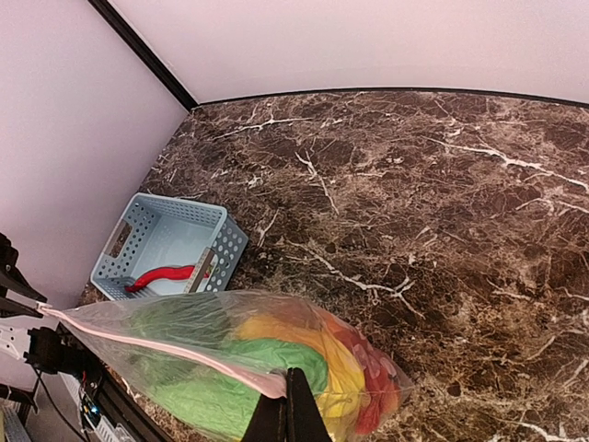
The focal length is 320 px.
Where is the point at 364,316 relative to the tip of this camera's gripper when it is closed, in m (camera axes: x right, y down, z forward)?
(0.096, 0.064, 0.274)

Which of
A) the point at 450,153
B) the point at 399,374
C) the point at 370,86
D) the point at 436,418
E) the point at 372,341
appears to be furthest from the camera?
the point at 370,86

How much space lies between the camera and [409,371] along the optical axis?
0.31 m

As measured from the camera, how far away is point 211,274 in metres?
0.44

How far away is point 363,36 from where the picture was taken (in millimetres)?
490

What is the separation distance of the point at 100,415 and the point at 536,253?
0.76 meters

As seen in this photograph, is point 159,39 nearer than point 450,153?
No

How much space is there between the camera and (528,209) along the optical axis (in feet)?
1.07

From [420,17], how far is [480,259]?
38.2cm

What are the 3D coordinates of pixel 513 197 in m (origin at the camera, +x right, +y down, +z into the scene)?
(0.301, -0.032, 0.343)

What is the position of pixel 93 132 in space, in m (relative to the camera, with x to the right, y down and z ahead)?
(-0.503, -0.233, 0.698)

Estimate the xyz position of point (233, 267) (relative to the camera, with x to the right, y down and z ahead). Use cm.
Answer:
(-8.3, 7.2, 48.8)

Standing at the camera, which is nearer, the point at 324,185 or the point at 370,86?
the point at 324,185

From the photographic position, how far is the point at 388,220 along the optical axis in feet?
1.37

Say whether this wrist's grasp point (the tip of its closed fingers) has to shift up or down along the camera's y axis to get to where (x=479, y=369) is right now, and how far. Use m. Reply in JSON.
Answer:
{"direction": "down", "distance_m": 0.109}

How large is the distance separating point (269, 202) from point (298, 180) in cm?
6.2

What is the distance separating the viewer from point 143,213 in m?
0.62

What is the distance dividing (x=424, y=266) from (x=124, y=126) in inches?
31.69

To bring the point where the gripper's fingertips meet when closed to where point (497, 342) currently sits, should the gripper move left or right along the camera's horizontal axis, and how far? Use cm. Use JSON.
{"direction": "right", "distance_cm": 23.3}

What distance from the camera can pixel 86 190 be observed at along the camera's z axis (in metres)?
0.71

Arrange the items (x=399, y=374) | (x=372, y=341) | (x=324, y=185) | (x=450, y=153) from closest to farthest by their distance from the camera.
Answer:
(x=399, y=374)
(x=372, y=341)
(x=450, y=153)
(x=324, y=185)

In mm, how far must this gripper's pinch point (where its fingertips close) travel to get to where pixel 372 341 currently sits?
288

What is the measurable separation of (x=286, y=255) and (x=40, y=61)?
0.74 metres

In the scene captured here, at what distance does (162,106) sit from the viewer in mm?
858

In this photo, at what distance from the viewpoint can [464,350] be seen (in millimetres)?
291

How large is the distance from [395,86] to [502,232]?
0.36 meters

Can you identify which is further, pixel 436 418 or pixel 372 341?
pixel 372 341
